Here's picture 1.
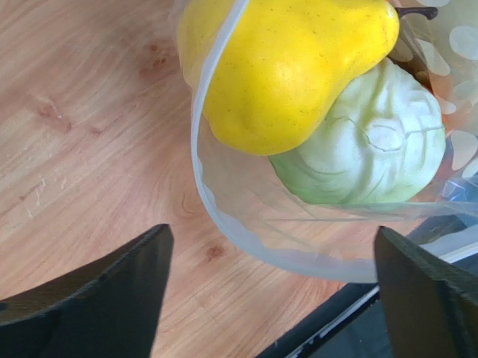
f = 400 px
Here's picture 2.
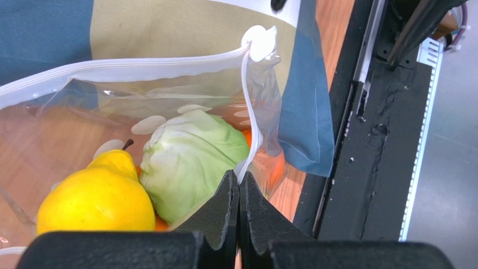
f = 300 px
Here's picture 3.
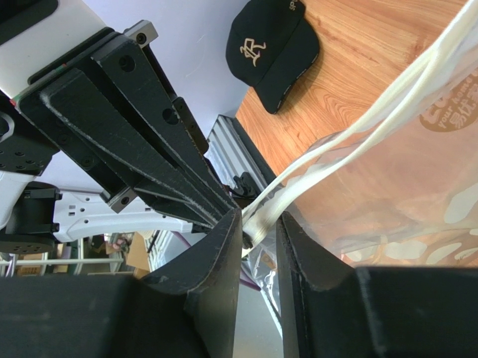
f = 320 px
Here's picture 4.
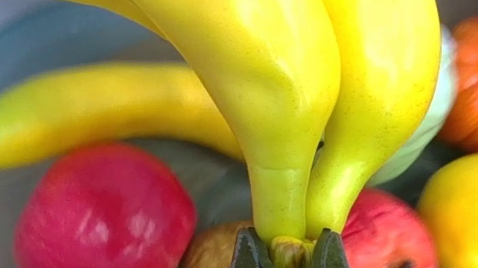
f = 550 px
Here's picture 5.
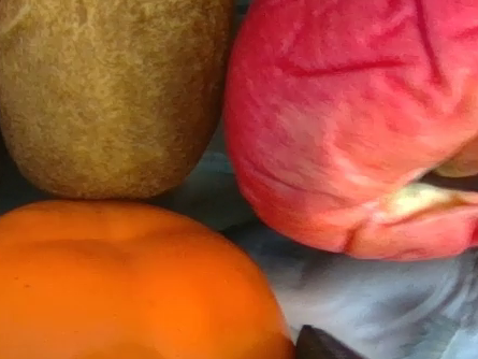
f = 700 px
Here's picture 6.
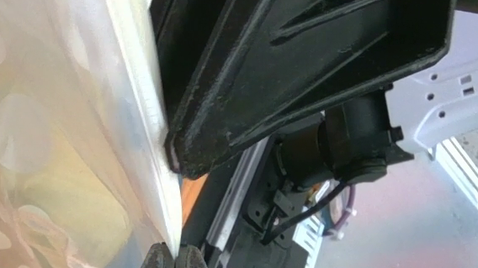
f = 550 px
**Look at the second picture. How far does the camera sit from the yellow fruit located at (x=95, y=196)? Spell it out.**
Seven inches

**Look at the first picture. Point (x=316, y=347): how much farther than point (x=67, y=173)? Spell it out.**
Three inches

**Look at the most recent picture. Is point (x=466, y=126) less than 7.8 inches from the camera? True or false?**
False

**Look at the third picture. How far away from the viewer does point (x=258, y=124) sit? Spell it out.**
Twenty-six inches

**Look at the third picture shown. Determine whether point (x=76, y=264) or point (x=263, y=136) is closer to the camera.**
Point (x=263, y=136)

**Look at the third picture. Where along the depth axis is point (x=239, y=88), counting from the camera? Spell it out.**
Thirty inches

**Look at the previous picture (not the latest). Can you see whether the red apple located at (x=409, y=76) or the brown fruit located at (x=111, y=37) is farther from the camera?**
The brown fruit

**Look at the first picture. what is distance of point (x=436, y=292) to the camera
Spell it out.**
Three inches

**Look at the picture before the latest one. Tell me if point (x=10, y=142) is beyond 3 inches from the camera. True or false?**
True

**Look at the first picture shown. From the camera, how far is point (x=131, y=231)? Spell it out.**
Fourteen inches

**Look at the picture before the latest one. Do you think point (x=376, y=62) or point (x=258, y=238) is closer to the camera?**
Point (x=376, y=62)

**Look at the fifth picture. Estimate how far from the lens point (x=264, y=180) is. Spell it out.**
Five inches

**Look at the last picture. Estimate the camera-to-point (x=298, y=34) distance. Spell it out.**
Five inches

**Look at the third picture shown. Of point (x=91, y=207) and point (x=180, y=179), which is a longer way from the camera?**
Point (x=91, y=207)

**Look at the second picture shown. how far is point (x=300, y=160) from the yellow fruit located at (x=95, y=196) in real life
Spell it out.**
Ten inches

